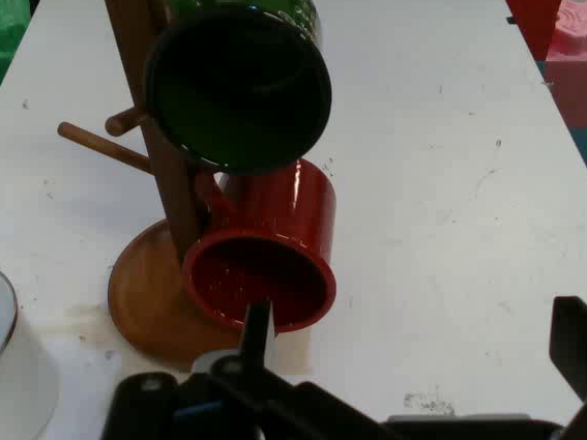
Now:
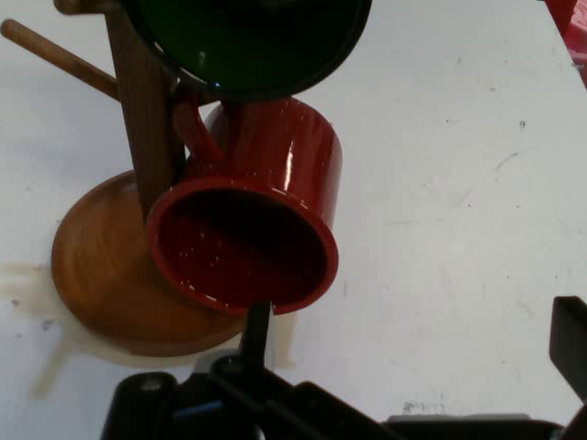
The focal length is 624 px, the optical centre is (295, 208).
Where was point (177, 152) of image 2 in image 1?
[200, 206]
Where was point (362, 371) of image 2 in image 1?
[369, 371]
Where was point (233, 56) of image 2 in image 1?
[237, 139]
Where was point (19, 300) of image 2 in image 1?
[84, 336]
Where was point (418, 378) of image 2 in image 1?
[416, 374]
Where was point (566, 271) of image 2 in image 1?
[539, 272]
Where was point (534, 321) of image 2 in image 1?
[512, 317]
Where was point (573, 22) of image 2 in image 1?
[558, 27]
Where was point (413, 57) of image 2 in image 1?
[399, 90]
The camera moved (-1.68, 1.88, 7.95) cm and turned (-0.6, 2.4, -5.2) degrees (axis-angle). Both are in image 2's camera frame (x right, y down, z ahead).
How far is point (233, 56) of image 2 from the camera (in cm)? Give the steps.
In image 1: (237, 139)
Lens distortion: small
With the camera's turn undone = (237, 139) rotated by (0.6, -2.4, 5.2) degrees = (217, 126)
Parallax in y = 126 − 56 = 70 px
Pixels from centre = 126 − 208 = -82 px
Depth = (focal length × move down − pixels from centre × move ahead) / parallax = (624 × 1.88 − (-82) × 7.95) / 70 = (1173.12 − (-651.9)) / 70 = 1825.02 / 70 = 26.1 cm
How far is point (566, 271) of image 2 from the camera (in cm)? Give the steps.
In image 1: (539, 272)
Lens distortion: small
With the camera's turn undone = (539, 272) rotated by (0.6, -2.4, 5.2) degrees = (503, 285)
Parallax in x = 503 − 566 = -63 px
Pixels from centre = 503 − 295 = 208 px
Depth = (focal length × move right − pixels from centre × move ahead) / parallax = (624 × (-1.68) − 208 × 7.95) / (-63) = (-1048.32 − 1653.6) / (-63) = -2701.92 / (-63) = 42.9 cm
